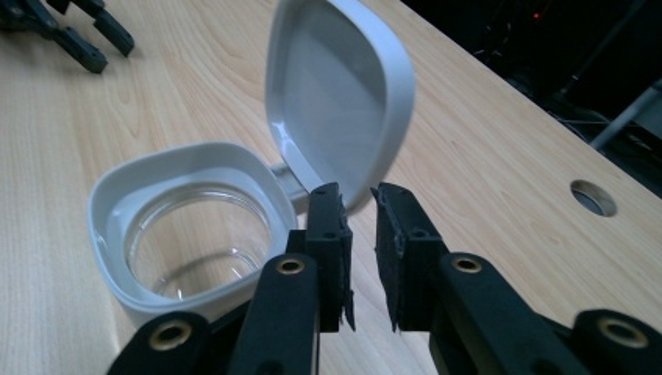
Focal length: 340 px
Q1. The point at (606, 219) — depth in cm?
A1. 34.0

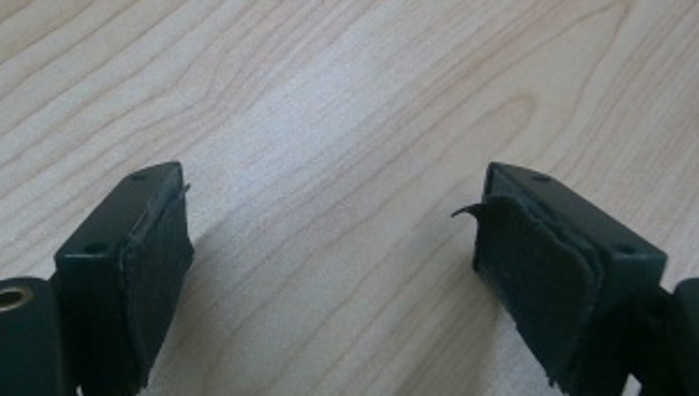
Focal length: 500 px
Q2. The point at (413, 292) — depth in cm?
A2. 10.6

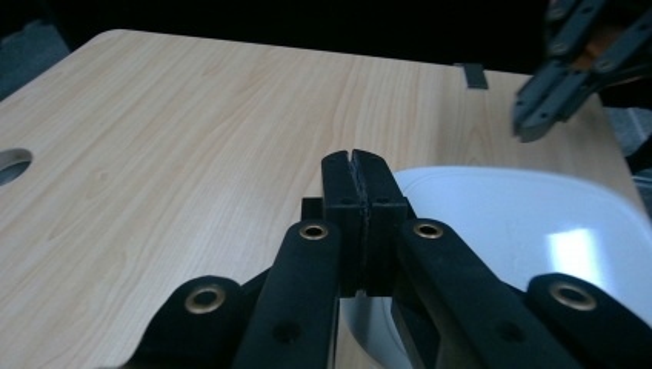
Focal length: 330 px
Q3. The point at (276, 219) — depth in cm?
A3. 25.0

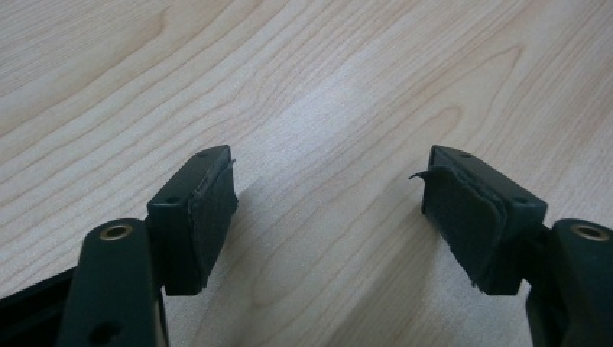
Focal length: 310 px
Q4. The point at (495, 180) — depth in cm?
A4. 7.1

